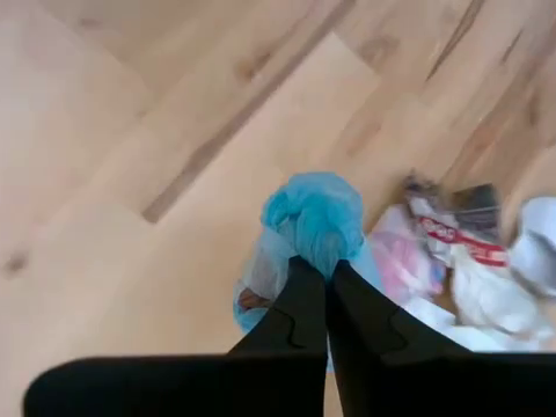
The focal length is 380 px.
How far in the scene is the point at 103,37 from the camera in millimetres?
209

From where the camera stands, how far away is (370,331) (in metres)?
0.064

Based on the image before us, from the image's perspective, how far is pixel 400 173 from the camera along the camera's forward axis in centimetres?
24.0

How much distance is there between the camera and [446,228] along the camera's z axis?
0.214 meters

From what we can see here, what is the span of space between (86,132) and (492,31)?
0.911 ft

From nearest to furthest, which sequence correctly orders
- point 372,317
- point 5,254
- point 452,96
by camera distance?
point 372,317 < point 5,254 < point 452,96

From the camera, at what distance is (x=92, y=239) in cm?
20.1

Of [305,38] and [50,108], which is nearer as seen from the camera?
[50,108]

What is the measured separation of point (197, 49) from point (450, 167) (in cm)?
17.7

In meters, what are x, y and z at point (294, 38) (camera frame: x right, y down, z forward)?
(0.011, -0.105, 0.232)

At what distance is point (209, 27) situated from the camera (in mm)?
222

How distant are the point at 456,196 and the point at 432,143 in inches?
1.54

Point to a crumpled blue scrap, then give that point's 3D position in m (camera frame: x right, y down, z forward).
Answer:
(314, 214), at (0.011, 0.002, 0.112)

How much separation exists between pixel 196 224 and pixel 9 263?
0.309 feet

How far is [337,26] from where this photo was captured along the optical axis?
9.39 inches

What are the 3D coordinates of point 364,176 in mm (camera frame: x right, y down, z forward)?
(55, -20, 235)

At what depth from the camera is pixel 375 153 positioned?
0.238 metres

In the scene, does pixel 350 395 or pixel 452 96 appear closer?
pixel 350 395
